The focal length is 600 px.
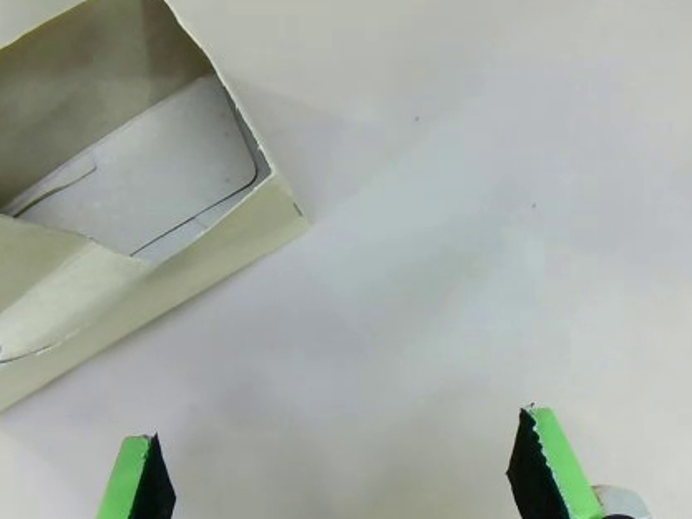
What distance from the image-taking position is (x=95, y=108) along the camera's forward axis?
0.741ft

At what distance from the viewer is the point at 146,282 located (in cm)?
18.1

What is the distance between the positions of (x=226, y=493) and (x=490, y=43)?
221 mm

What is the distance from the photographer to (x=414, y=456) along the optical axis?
0.230 meters

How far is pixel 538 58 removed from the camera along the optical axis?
0.243m

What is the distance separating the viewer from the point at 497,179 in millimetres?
239

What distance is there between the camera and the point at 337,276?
0.786 feet

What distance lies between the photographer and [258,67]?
0.825 feet

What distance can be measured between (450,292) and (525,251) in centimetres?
3.5

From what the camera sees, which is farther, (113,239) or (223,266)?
(113,239)

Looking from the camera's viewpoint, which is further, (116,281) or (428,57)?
(428,57)

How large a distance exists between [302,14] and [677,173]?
0.179 metres

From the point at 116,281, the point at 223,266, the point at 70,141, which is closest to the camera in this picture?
the point at 116,281

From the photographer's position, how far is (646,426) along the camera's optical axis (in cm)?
22.4

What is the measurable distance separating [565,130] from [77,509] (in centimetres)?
27.1

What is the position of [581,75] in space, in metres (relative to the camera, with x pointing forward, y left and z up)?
(0.242, -0.103, 0.081)

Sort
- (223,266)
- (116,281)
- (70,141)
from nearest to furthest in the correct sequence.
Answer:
1. (116,281)
2. (223,266)
3. (70,141)

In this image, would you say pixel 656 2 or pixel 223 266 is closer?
pixel 223 266

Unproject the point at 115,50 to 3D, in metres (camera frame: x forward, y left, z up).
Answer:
(0.197, 0.082, 0.076)

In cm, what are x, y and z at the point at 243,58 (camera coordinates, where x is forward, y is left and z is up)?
(25.3, 4.4, 8.9)

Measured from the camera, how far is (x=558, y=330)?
23.1cm

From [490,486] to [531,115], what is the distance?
153mm

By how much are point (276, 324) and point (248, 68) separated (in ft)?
0.365
